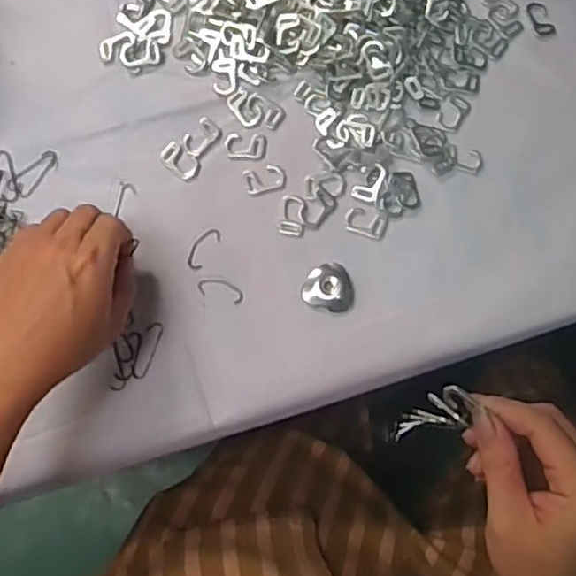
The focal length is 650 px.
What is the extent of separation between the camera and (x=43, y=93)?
20.63 inches

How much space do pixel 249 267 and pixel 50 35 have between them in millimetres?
250

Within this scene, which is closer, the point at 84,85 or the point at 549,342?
the point at 84,85

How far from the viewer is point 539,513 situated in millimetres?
322

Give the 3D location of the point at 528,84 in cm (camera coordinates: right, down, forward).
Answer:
(19.1, -16.1, 48.3)

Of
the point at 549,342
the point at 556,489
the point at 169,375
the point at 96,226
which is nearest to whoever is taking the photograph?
the point at 556,489

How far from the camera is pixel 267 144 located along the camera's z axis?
1.637 feet

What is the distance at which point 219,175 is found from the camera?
0.499 metres

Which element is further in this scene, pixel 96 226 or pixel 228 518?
pixel 228 518

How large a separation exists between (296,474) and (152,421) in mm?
161

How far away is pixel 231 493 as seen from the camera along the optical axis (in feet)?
1.831

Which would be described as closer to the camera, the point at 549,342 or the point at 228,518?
the point at 228,518

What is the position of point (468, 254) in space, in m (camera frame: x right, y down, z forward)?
(0.134, -0.026, 0.470)

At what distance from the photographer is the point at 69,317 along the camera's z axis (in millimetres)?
405

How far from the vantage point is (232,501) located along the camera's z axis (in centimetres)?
55.1

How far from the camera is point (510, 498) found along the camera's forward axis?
33.1 cm

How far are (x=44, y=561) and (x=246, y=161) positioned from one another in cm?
104.4

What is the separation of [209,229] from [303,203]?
0.238ft

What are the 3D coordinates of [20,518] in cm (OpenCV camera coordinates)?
(-47.0, 40.6, 128.6)

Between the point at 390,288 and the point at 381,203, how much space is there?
0.064 metres

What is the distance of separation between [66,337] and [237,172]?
0.174 m

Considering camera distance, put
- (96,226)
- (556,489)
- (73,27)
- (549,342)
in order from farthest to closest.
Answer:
(549,342)
(73,27)
(96,226)
(556,489)

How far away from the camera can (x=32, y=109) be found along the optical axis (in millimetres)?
523
